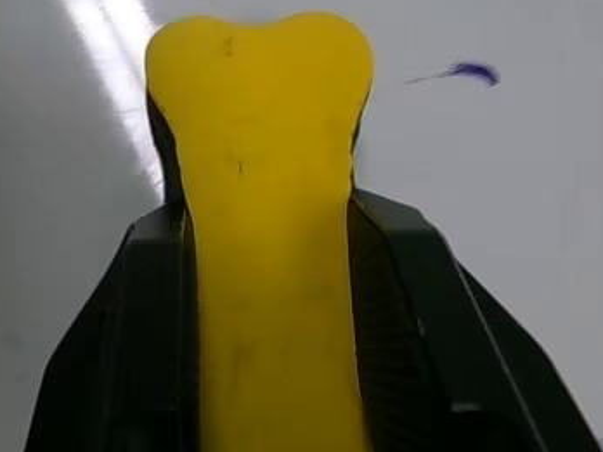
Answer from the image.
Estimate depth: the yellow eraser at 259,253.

95 millimeters.

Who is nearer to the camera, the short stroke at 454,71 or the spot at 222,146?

The spot at 222,146.

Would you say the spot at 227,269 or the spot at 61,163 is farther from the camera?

The spot at 61,163.

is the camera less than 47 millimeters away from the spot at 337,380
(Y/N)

N.

